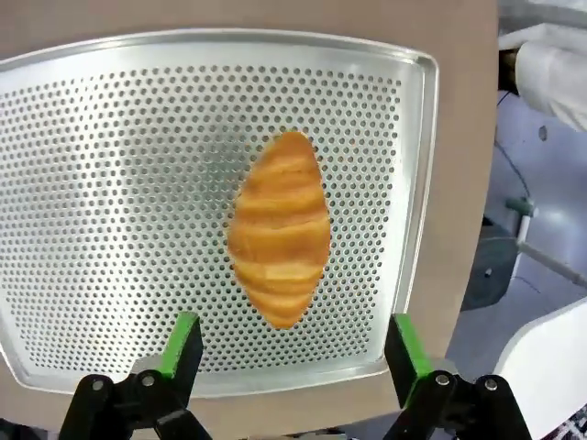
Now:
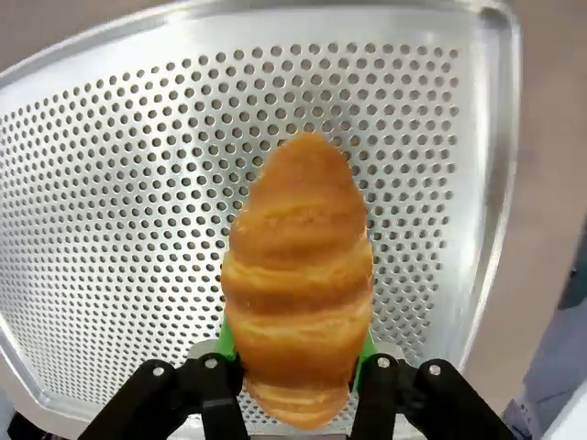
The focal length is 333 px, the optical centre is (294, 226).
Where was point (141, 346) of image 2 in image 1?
[154, 293]
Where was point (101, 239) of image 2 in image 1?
[140, 192]
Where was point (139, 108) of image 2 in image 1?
[197, 92]
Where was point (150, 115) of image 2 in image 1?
[204, 99]
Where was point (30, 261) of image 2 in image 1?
[55, 216]
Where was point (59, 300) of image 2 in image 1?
[77, 254]
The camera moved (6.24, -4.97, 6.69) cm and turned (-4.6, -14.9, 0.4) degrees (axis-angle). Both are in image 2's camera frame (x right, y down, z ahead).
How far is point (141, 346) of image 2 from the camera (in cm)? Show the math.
Match in image 1: (154, 293)
Lens distortion: too large to triangulate
Estimated depth ~ 20.5 cm
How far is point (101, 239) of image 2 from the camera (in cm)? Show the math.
Match in image 1: (140, 192)
Lens distortion: too large to triangulate
Estimated depth ~ 17.2 cm
